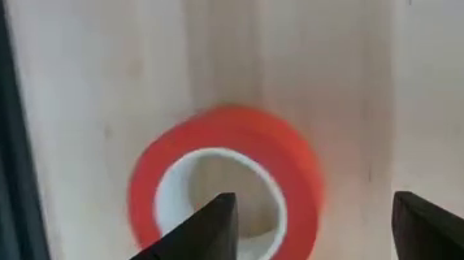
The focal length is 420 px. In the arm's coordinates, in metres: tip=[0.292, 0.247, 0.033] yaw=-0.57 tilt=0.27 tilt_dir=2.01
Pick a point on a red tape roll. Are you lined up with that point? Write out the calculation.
Red tape roll: pixel (304, 187)
Spot straight below the gripper: (340, 175)
Offset right in the image ≈ -0.008 m
Offset up in the image ≈ 0.002 m
Image right, in the arm's axes = (cos(yaw), sin(yaw)) = (cos(-0.57), sin(-0.57)) = (0.842, -0.540)
Image up, in the arm's axes = (-sin(yaw), cos(yaw)) = (0.540, 0.842)
Move = offset right · image right + offset up · image up = -0.008 · (0.842, -0.540) + 0.002 · (0.540, 0.842) = (-0.006, 0.006) m
New position = tip + move = (0.292, 0.247) + (-0.006, 0.006) = (0.286, 0.253) m
Length of the move = √((-0.006)² + 0.006²) = 0.008 m
Lined up (within 0.02 m)? 0.008 < 0.02, so yes
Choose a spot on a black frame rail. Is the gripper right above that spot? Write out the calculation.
Black frame rail: pixel (1, 107)
Spot straight below the gripper: (340, 175)
Offset right in the image ≈ -0.129 m
Offset up in the image ≈ 0.020 m
Image right, in the arm's axes = (cos(yaw), sin(yaw)) = (cos(-0.57), sin(-0.57)) = (0.842, -0.540)
Image up, in the arm's axes = (-sin(yaw), cos(yaw)) = (0.540, 0.842)
Move = offset right · image right + offset up · image up = -0.129 · (0.842, -0.540) + 0.020 · (0.540, 0.842) = (-0.098, 0.086) m
New position = tip + move = (0.292, 0.247) + (-0.098, 0.086) = (0.194, 0.333) m
Length of the move = √((-0.098)² + 0.086²) = 0.130 m
Lined up (within 0.02 m)? 0.130 ≥ 0.02, so no
